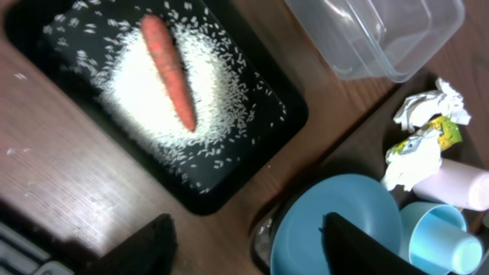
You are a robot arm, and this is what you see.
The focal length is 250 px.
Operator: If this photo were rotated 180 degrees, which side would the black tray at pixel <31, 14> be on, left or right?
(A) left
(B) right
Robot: B
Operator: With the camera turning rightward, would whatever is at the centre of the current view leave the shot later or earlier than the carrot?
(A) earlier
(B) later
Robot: B
